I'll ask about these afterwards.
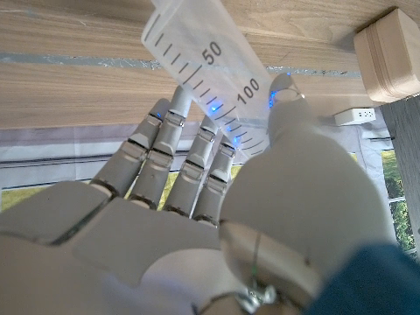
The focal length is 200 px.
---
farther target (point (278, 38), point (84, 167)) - Point (84, 167).
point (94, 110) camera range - 0.39 meters.
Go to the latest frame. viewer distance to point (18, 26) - 0.19 meters.
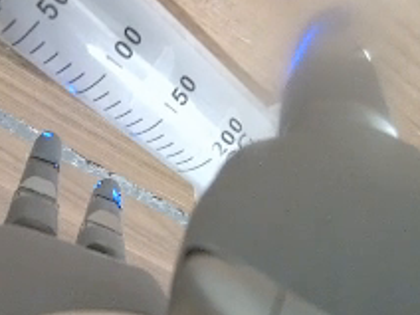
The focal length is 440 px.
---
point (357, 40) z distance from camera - 0.20 meters.
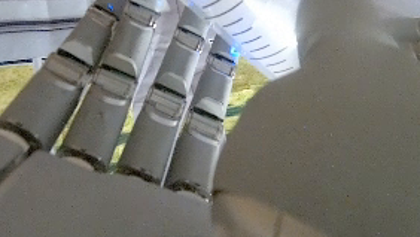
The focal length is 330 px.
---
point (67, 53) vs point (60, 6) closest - Point (67, 53).
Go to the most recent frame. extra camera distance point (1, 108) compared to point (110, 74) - 0.33 meters.
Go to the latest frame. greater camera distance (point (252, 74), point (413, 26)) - Point (252, 74).
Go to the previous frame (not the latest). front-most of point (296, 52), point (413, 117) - Point (296, 52).
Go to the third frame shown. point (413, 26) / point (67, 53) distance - 0.23 meters.
